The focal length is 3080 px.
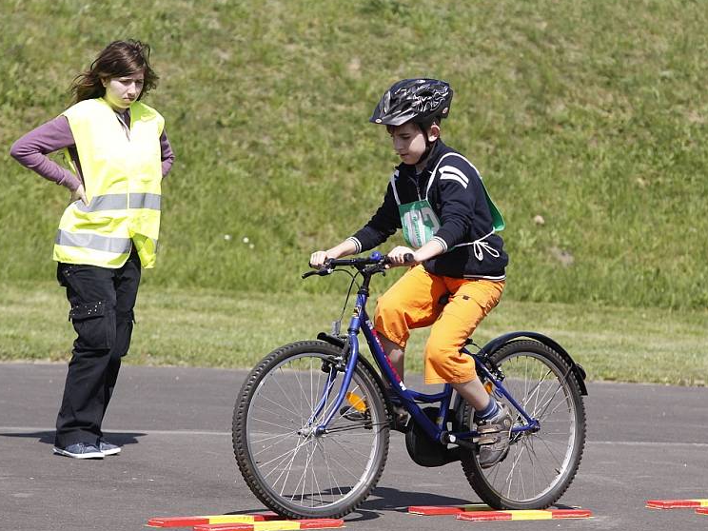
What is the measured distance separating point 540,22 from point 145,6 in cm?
830

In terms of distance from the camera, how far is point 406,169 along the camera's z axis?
1438 cm

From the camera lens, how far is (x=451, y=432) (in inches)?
561

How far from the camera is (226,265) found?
45250mm

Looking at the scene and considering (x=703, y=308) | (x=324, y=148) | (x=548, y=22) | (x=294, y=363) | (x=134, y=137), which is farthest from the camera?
(x=548, y=22)

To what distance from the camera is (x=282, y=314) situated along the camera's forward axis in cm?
3853

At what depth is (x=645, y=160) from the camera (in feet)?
178

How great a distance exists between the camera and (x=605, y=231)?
49.8 m

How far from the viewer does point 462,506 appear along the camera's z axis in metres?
14.8

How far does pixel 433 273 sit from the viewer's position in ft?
47.4

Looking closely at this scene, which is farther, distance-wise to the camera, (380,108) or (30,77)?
(30,77)

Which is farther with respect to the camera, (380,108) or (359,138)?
(359,138)

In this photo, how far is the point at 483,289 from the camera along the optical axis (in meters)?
14.3

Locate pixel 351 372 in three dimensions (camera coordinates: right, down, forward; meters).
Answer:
(-0.01, 0.48, 13.69)

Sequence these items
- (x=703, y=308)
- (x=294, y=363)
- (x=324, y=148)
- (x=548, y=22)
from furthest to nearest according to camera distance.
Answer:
1. (x=548, y=22)
2. (x=324, y=148)
3. (x=703, y=308)
4. (x=294, y=363)

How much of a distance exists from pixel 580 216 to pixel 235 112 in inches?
292

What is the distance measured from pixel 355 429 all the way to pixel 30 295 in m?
26.2

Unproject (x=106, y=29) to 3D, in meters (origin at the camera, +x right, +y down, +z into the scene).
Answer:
(-4.68, -4.45, 58.26)

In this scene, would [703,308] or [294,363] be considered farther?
[703,308]

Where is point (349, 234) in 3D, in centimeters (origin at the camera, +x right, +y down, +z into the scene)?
(-7, -48, 4831)

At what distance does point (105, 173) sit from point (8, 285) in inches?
964

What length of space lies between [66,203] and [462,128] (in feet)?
32.5

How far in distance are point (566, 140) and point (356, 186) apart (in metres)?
5.54
